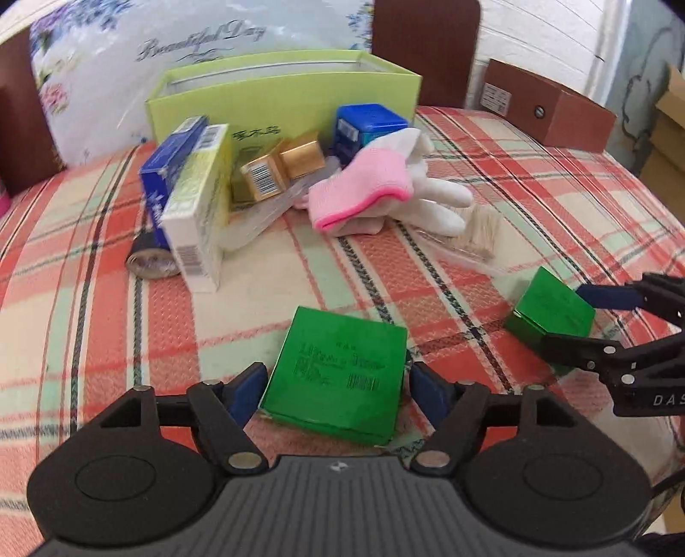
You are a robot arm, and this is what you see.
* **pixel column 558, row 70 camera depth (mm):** 482
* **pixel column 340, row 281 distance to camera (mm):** 204
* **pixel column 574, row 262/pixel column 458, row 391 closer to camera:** pixel column 458, row 391
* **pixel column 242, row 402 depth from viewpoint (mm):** 110
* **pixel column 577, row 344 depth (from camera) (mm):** 140
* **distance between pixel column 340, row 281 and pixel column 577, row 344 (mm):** 152
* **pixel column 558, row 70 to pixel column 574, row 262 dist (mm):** 634
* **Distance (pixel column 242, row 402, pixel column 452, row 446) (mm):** 77
